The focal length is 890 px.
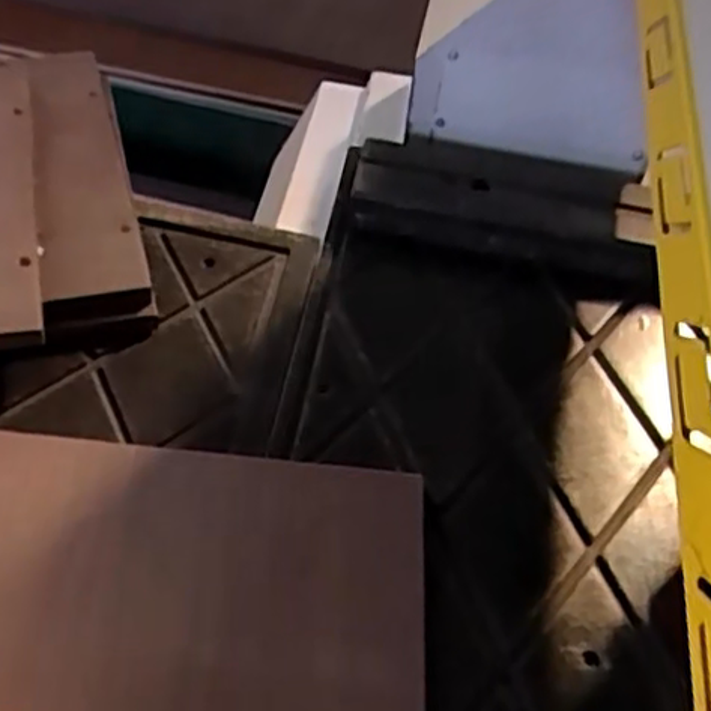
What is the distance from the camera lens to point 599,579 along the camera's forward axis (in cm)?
58.3

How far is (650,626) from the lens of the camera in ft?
1.856

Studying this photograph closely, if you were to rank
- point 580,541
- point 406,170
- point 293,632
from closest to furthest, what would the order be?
1. point 293,632
2. point 580,541
3. point 406,170

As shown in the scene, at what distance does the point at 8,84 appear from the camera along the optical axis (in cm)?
72.7

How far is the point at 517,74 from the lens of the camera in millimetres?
749

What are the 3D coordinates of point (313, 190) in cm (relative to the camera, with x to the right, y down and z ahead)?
(-4.3, -16.9, 90.5)

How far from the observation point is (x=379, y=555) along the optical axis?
0.538 m

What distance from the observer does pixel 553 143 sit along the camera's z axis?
792 mm

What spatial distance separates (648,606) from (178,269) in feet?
1.380

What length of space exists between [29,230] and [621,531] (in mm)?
470

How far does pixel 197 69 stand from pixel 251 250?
1051 mm

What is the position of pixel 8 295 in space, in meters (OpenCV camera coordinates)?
(-0.235, -0.041, 0.592)

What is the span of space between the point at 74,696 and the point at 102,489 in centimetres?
12.7

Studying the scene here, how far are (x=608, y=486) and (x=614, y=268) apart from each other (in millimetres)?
202

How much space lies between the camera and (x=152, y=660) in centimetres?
49.6

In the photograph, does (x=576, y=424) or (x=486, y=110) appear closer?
(x=576, y=424)

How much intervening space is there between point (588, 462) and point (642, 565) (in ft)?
0.254

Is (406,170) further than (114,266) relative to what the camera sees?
Yes

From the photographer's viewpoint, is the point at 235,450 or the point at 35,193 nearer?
the point at 235,450

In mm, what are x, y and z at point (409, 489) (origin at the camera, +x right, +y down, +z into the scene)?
(34, 85, 577)

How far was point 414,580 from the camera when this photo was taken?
0.529m

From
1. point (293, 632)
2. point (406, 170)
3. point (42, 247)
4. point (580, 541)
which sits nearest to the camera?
point (293, 632)

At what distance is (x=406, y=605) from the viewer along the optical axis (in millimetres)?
518
